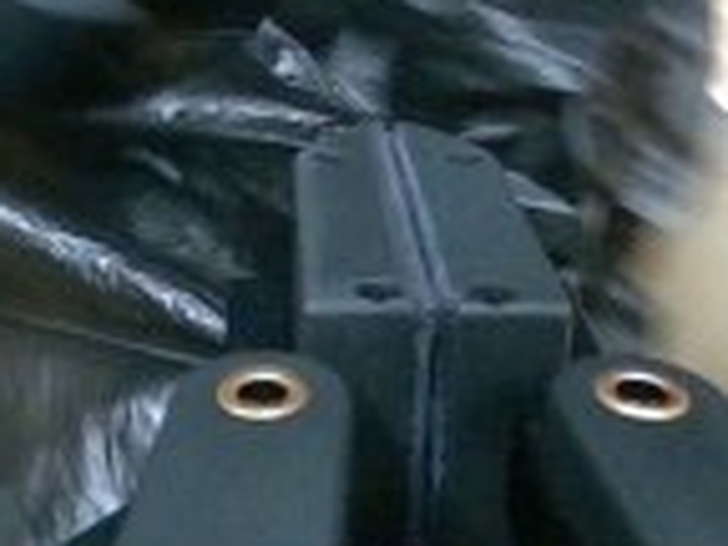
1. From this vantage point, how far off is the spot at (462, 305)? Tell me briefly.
The spot at (462, 305) appears at a camera distance of 8.0 centimeters.
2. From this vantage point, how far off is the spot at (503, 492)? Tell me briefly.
The spot at (503, 492) appears at a camera distance of 8.4 centimeters.
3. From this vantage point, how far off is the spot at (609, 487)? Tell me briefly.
The spot at (609, 487) appears at a camera distance of 6.7 centimeters.
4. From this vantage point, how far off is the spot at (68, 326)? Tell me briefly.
The spot at (68, 326) appears at a camera distance of 13.5 centimeters.
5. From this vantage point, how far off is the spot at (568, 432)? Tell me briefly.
The spot at (568, 432) appears at a camera distance of 7.2 centimeters.
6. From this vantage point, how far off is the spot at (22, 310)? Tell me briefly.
The spot at (22, 310) appears at a camera distance of 13.5 centimeters.
